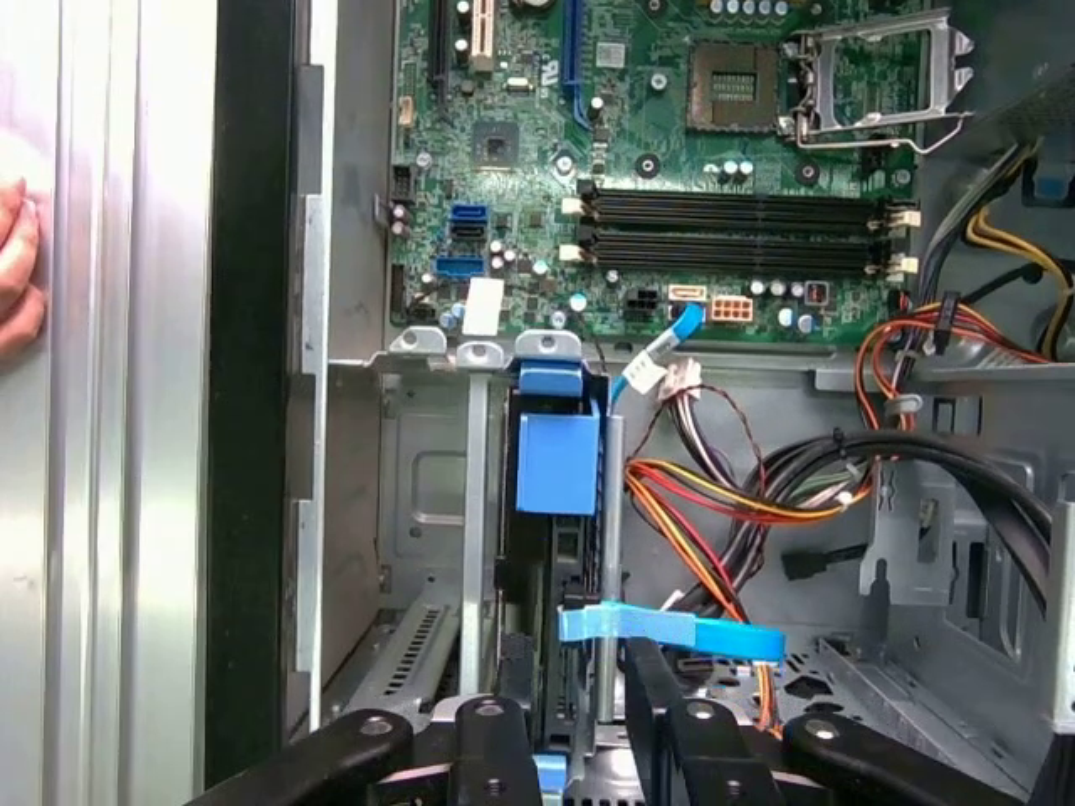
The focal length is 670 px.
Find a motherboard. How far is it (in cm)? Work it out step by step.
Location: (598, 155)
Endpoints: (393, 164), (915, 173)
Size in pixels = √((915 - 393)² + (173 - 164)²) = 522 px
True size ≈ 24.0 cm
Distance = focal length × true size / size in pixels = 670 × 24.0 / 522 = 30.8 cm
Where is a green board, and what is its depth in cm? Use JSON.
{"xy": [632, 42], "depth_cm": 30.7}
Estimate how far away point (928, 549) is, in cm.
27.1
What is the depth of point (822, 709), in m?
0.265
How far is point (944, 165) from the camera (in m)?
0.315
